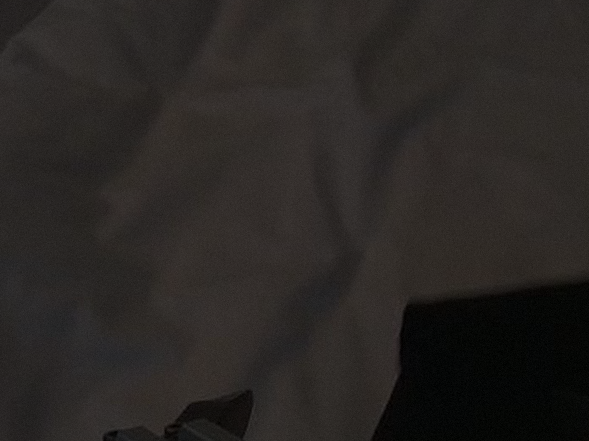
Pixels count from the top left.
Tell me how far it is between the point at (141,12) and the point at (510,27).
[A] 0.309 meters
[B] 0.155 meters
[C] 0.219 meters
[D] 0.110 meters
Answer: [A]
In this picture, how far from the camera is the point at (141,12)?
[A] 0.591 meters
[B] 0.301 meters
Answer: [A]
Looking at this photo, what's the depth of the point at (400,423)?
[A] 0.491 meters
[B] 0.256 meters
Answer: [B]
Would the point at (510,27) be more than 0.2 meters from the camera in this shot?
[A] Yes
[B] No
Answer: [A]
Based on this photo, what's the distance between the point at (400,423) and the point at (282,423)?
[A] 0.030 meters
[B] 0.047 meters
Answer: [B]
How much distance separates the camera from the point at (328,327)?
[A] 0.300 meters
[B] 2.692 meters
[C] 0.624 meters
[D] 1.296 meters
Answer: [A]
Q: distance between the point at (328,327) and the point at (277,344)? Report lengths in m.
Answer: 0.024 meters
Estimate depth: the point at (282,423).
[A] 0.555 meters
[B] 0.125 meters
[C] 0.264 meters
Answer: [C]
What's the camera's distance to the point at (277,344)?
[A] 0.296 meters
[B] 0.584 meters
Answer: [A]
